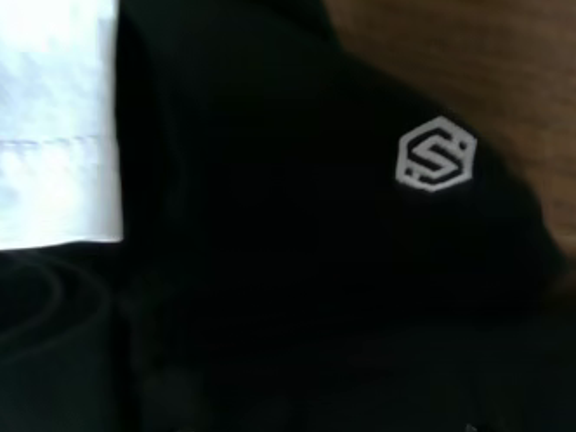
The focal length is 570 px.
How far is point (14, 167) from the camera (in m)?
0.104
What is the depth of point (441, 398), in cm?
14.3
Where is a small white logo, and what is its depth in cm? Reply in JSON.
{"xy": [436, 146], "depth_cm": 13.3}
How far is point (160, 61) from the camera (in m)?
0.129
